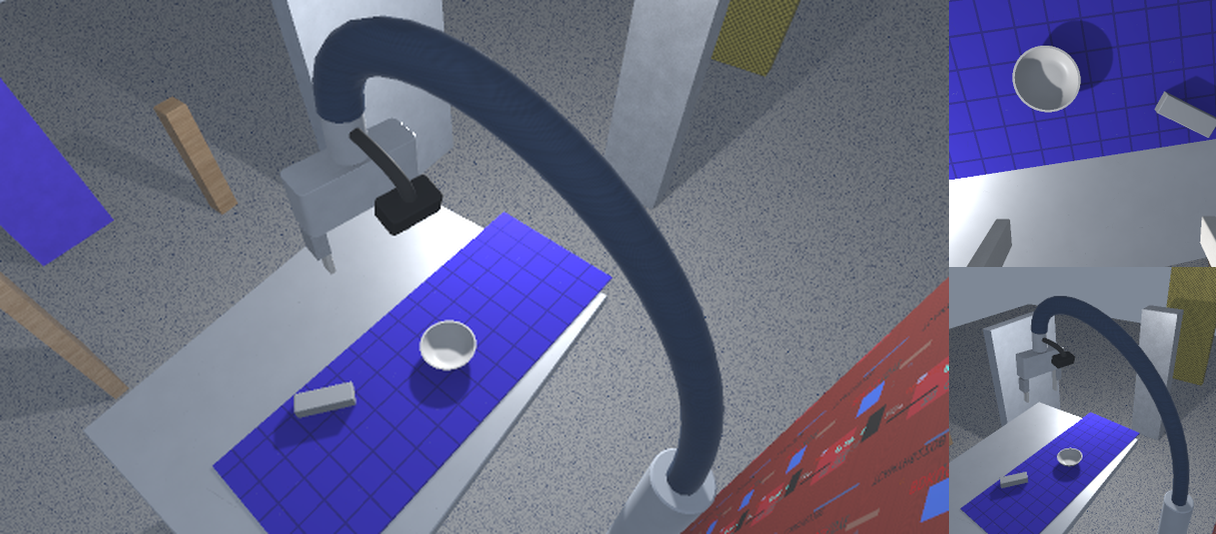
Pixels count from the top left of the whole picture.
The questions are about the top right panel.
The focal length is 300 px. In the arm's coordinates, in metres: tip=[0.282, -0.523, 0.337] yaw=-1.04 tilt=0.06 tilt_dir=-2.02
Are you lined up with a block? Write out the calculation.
Block: pixel (1186, 115)
Where the gripper would land: (1099, 99)
Gap right in the picture ≈ 0.126 m
Gap up in the picture ≈ -0.020 m
Picture right, in the arm's axes = (cos(yaw), sin(yaw)) = (cos(-1.04), sin(-1.04)) = (0.506, -0.862)
Picture up, in the arm's axes = (-sin(yaw), cos(yaw)) = (0.862, 0.506)
Move = gap right * picture right + gap up * picture up = 0.126 * (0.506, -0.862) + (-0.020) * (0.862, 0.506) = (0.047, -0.119) m
New position = tip + move = (0.282, -0.523) + (0.047, -0.119) = (0.329, -0.642) m
Length of the move = sqrt(0.047^2 + (-0.119)^2) = 0.128 m
Lined up (within 0.02 m)? 0.128 >= 0.02, so no
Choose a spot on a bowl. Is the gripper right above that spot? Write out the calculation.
Bowl: pixel (1046, 79)
Where the gripper would land: (1099, 99)
Gap right in the picture ≈ -0.076 m
Gap up in the picture ≈ 0.033 m
Picture right, in the arm's axes = (cos(yaw), sin(yaw)) = (cos(-1.04), sin(-1.04)) = (0.506, -0.862)
Picture up, in the arm's axes = (-sin(yaw), cos(yaw)) = (0.862, 0.506)
Move = gap right * picture right + gap up * picture up = -0.076 * (0.506, -0.862) + 0.033 * (0.862, 0.506) = (-0.010, 0.082) m
New position = tip + move = (0.282, -0.523) + (-0.010, 0.082) = (0.272, -0.441) m
Length of the move = sqrt((-0.010)^2 + 0.082^2) = 0.083 m
Lined up (within 0.02 m)? 0.083 >= 0.02, so no
